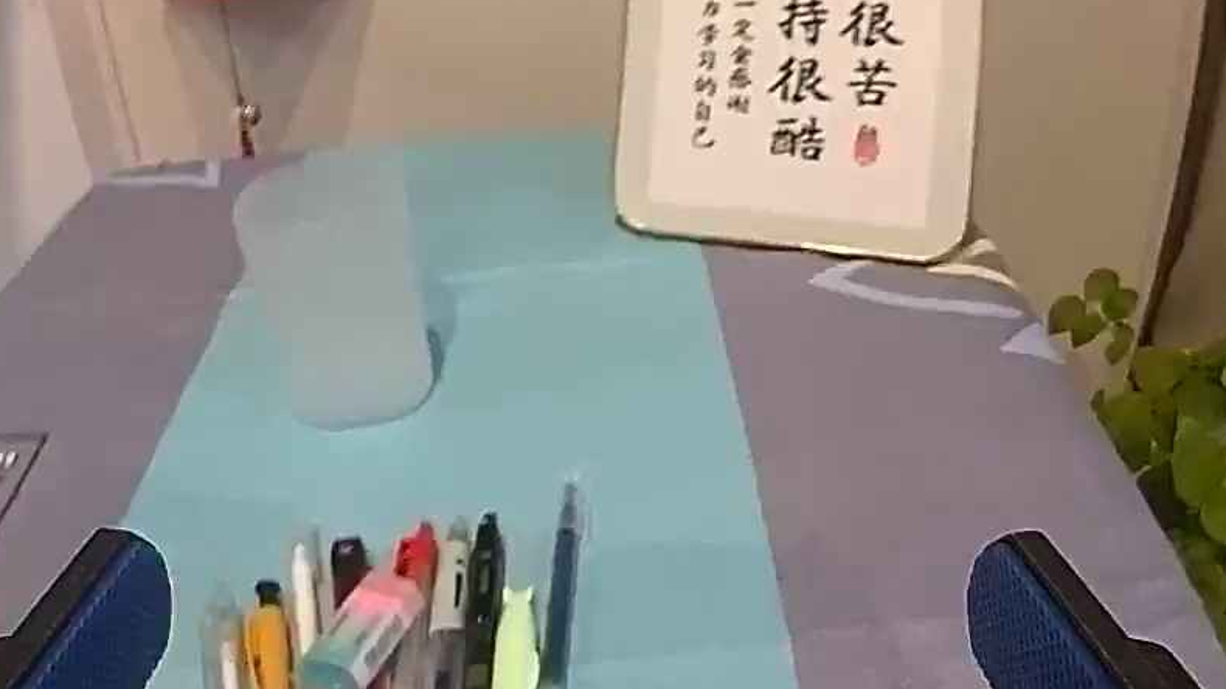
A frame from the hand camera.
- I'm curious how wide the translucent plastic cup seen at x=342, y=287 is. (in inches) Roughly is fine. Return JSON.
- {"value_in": 3}
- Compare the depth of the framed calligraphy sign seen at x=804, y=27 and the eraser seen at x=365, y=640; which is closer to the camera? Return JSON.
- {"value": "eraser"}
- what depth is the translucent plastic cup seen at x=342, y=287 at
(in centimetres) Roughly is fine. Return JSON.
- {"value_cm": 36}
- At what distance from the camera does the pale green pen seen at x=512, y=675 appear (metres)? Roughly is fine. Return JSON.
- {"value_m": 0.27}
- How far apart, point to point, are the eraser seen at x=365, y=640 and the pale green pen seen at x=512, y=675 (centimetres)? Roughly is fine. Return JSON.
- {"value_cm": 5}
